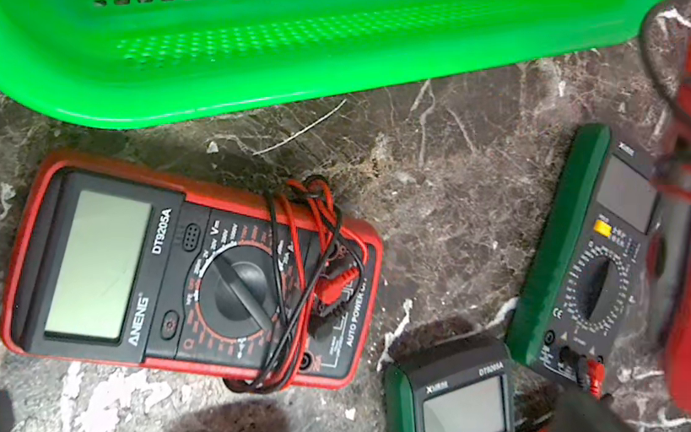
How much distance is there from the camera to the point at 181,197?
26.7 cm

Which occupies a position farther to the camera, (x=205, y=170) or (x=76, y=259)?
(x=205, y=170)

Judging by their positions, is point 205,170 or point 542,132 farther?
point 542,132

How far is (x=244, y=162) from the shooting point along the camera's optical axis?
314 mm

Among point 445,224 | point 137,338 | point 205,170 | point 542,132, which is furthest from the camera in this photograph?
point 542,132

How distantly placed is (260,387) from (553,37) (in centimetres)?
22.1

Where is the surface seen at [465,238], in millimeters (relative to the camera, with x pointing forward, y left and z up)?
(405, -78, -11)

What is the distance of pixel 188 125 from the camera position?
29.3 cm

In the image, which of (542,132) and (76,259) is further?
(542,132)

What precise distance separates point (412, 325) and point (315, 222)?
124 mm

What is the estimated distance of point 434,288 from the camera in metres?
0.40

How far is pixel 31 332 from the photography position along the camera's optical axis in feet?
0.80

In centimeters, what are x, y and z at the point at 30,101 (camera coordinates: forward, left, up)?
(17.4, 10.4, 3.5)

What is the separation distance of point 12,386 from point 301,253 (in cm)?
15.3

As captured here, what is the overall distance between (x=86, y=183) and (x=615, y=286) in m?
0.37

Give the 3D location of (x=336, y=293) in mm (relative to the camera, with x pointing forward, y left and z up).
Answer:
(304, 7, -35)

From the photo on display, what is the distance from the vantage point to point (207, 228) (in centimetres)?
27.7

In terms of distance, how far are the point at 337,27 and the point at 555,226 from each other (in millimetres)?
231

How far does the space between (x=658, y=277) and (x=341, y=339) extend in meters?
0.16

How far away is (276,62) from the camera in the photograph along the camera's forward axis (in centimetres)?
21.8

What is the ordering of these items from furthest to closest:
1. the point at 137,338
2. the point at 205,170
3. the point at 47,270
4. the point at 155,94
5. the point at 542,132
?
the point at 542,132 > the point at 205,170 > the point at 137,338 > the point at 47,270 > the point at 155,94

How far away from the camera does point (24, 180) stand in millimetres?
260

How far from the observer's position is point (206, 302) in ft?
0.93
